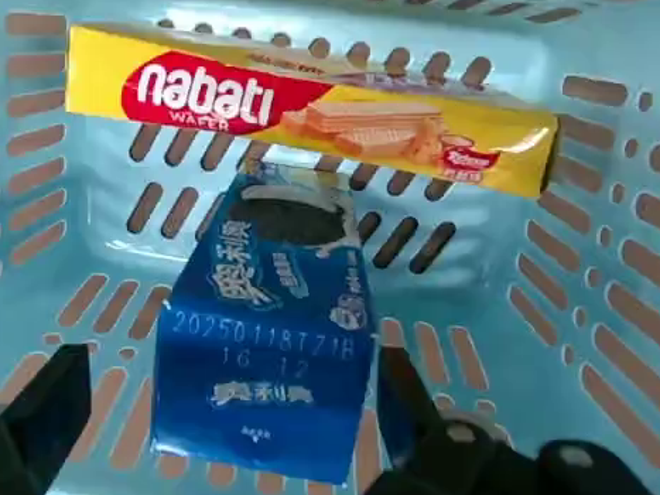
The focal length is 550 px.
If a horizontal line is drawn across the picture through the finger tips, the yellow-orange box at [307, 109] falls above it.
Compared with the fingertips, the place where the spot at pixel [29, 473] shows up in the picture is lower.
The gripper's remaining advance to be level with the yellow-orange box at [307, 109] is 2.6 in.
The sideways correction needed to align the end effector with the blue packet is 0.4 in to the right.
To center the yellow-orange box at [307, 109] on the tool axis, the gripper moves 0.9 in to the right and 2.8 in up.
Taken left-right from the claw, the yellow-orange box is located 0.9 in to the right.
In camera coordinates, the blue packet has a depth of 6.1 in.
